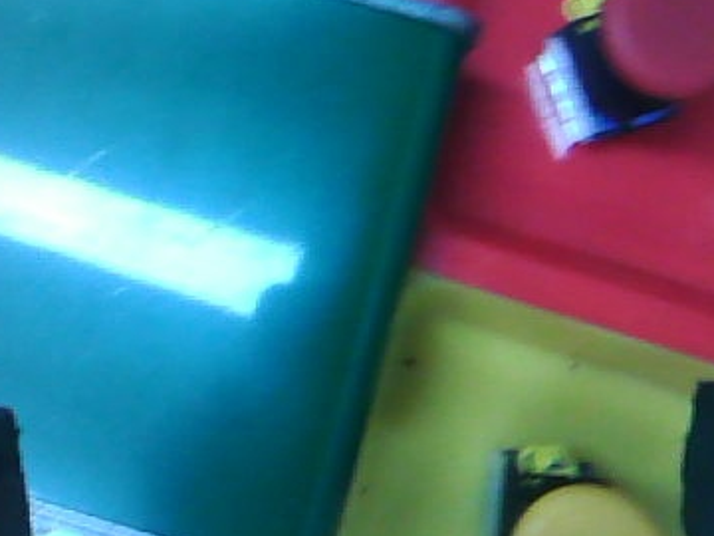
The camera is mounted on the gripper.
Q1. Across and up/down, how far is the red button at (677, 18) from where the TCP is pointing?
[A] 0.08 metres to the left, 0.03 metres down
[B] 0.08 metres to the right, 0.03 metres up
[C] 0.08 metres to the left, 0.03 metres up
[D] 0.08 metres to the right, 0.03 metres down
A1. B

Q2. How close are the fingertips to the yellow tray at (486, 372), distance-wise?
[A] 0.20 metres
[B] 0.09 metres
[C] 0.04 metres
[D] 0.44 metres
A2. A

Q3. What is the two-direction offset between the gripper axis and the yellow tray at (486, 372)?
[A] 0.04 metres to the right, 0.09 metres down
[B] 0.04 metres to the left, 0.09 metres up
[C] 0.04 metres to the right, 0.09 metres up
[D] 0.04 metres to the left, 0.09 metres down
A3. A

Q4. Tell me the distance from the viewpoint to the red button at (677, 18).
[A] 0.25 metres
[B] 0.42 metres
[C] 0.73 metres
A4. A

